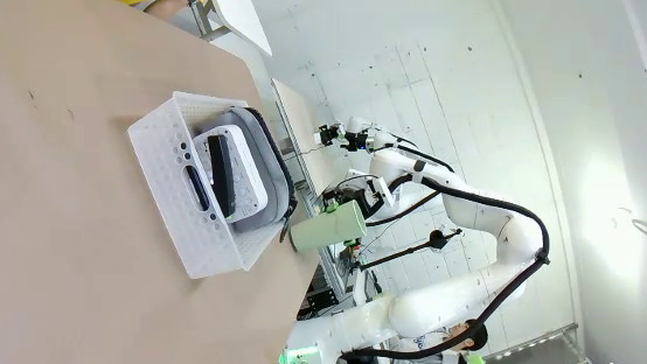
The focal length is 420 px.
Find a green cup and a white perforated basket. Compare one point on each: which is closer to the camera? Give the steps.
Green cup: at (340, 225), depth ≈ 92.8 cm
White perforated basket: at (210, 249), depth ≈ 46.0 cm
Compare the depths: 46.0 < 92.8
Answer: white perforated basket
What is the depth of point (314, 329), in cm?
107.0
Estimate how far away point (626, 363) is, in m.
2.758
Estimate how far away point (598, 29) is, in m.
1.753
